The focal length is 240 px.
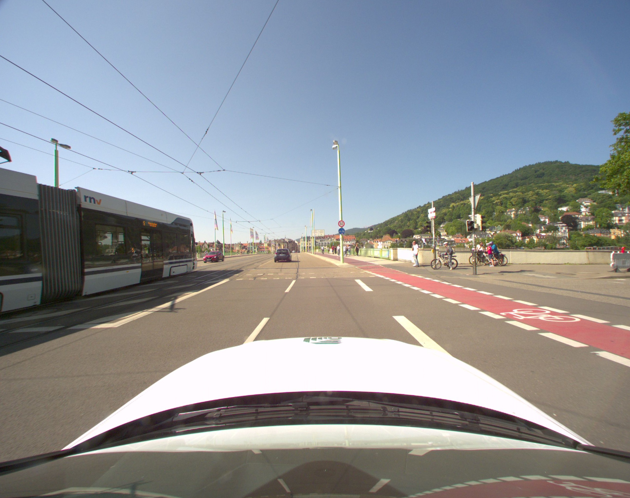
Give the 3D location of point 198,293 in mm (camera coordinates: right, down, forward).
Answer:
(-4140, 1557, 8102)

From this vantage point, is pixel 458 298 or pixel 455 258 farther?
pixel 455 258

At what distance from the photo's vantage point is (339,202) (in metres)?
21.0

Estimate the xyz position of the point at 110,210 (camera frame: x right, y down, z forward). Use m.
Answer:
(-7.64, -1.34, 8.64)

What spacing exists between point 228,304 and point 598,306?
9.37 meters

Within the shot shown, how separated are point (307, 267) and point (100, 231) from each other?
37.3 feet

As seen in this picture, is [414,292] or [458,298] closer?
[458,298]

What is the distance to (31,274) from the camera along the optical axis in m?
6.14

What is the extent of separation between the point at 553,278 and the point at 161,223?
1899 centimetres

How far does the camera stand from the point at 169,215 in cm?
1281

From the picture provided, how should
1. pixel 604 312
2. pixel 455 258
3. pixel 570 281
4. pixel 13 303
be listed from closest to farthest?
pixel 604 312, pixel 13 303, pixel 570 281, pixel 455 258

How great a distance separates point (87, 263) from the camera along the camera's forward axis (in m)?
7.71

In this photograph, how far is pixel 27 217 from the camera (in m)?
6.10

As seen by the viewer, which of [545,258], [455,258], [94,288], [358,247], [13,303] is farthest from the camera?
[358,247]

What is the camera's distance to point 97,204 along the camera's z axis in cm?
804

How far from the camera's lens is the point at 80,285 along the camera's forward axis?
294 inches

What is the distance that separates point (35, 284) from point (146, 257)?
433cm

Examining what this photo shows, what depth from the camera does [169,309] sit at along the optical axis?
5967mm

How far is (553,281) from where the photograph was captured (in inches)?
395

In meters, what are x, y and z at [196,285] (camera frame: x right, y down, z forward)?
(-5.21, 1.58, 9.98)

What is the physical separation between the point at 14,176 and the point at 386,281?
471 inches

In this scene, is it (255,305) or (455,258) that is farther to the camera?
(455,258)

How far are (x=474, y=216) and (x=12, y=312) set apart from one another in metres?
17.5
